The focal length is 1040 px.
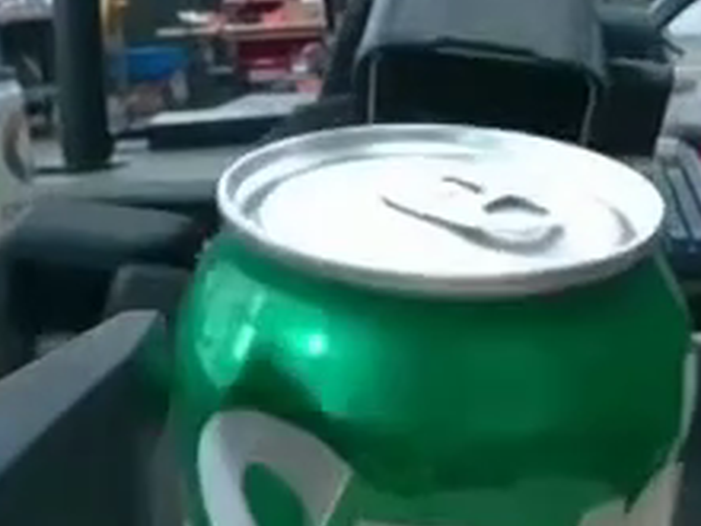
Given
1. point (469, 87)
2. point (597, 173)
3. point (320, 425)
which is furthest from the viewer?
point (469, 87)

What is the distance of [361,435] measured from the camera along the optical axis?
0.10 m

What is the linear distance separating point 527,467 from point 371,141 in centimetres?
4.8

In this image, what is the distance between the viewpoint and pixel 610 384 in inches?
3.90

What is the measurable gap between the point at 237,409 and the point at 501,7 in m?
0.12

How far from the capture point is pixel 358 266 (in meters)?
0.10

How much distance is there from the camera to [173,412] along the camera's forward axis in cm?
11.1

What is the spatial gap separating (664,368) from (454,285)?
2.5 cm

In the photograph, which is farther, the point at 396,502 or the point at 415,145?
the point at 415,145

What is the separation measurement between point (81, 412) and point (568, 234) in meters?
0.05

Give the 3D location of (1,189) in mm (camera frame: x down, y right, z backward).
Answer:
(-30, -139, -414)

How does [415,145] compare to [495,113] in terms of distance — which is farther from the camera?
[495,113]

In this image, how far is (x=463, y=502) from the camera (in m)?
0.10

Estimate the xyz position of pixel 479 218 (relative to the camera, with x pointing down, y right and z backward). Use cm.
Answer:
(-0.5, 1.4, -10.7)

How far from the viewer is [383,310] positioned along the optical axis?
9.7 cm

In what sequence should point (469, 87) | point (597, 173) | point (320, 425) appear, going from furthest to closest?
point (469, 87)
point (597, 173)
point (320, 425)

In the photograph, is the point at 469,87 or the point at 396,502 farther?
the point at 469,87

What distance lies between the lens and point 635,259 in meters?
0.10

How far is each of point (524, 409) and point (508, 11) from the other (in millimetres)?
114

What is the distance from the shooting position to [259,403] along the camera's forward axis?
10.0 centimetres

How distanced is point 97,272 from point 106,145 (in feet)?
2.90

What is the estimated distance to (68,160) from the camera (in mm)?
1058

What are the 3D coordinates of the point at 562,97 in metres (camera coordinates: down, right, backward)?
(-0.031, 0.039, -0.188)
